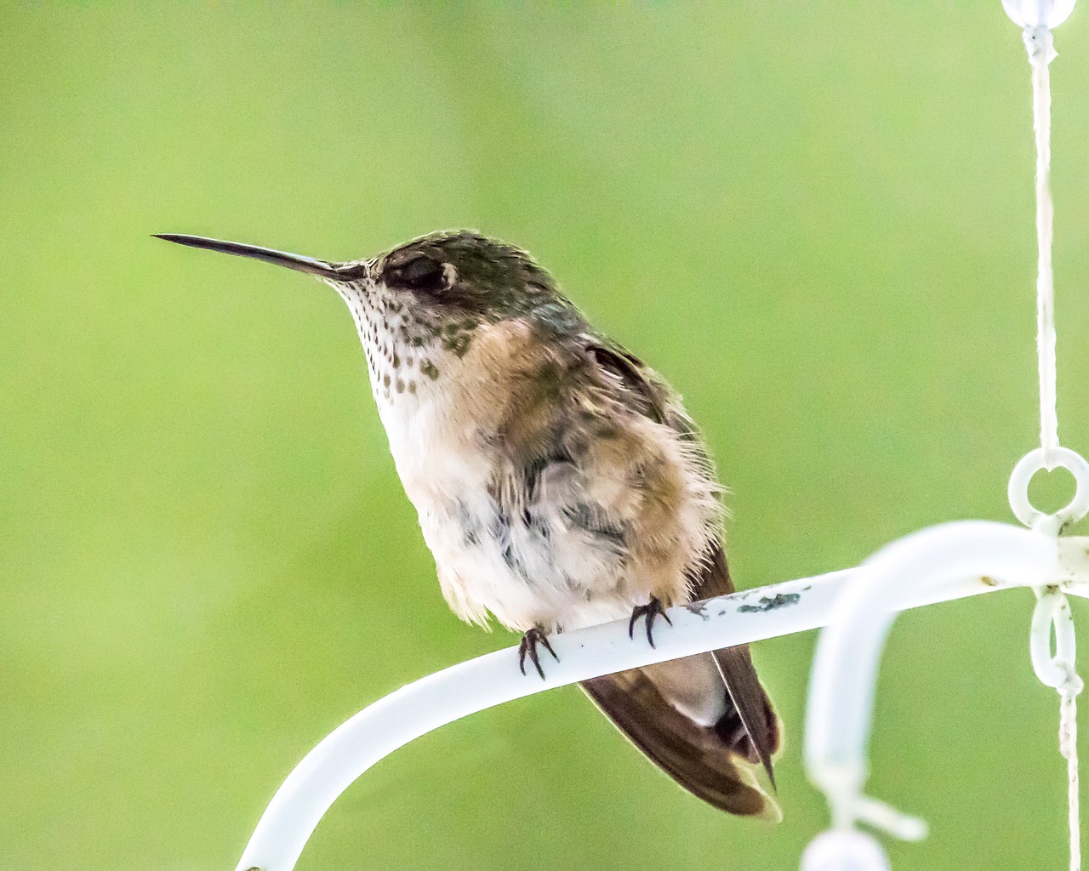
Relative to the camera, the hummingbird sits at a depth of 12.9 cm.
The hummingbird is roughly 2.7 cm across.
